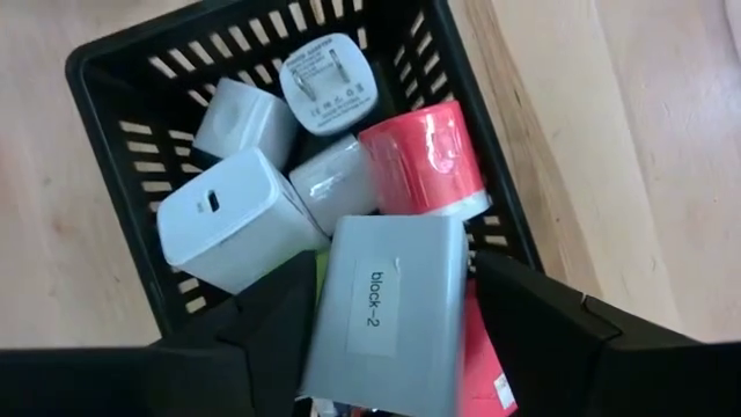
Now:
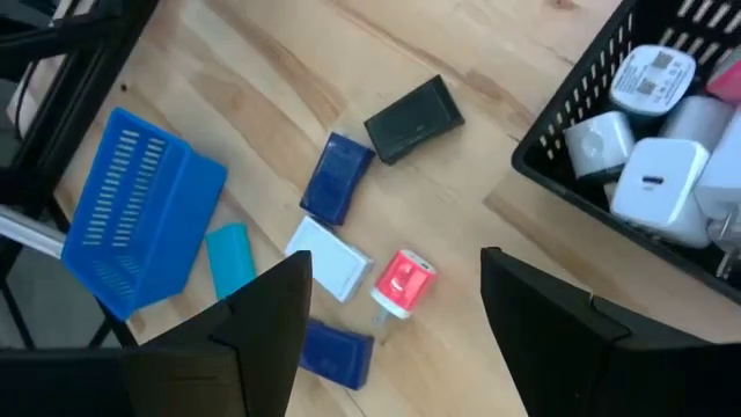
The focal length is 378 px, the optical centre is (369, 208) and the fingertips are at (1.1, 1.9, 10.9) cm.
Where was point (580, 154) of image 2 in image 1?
[209, 120]
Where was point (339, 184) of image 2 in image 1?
out of view
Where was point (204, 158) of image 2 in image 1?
out of view
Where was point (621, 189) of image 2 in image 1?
[174, 198]
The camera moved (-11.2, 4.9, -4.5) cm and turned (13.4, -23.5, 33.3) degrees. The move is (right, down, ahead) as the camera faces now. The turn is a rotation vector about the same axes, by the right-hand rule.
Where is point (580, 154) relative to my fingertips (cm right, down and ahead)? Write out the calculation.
Same point in image 1: (209, 120)
Lens distortion: small
Corrected for the turn = (209, 120) rotated by (-13.4, 23.5, -33.3) degrees = (370, 260)
Parallax in x = 370 - 580 = -210 px
Pixels from centre = 370 - 369 = 1 px
Depth = (focal length * move right - pixels from centre * move ahead) / parallax = (378 * (-11.2) - 1 * (-4.5)) / (-210) = (-4233.6 - (-4.5)) / (-210) = -4229.1 / (-210) = 20.1 cm
Right of the camera ≈ 11.4 cm
Down from the camera ≈ -2.9 cm
Offset = (right, down, depth) - fingertips = (11.4, -2.9, 20.1) - (1.1, 1.9, 10.9) = (10.3, -4.8, 9.2) cm
Between the fingers? no
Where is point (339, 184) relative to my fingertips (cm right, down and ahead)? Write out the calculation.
Same point in image 1: out of view, so can't triangulate
Depth ≈ 27.5 cm
Right of the camera = (x - centre x) * depth / focal length = (339 - 369) * 27.5 / 378 = -2.2 cm
Down from the camera = (y - centre y) * depth / focal length = (184 - 208) * 27.5 / 378 = -1.7 cm
Offset = (right, down, depth) - fingertips = (-2.2, -1.7, 27.5) - (1.1, 1.9, 10.9) = (-3.3, -3.6, 16.6) cm
Between the fingers? no
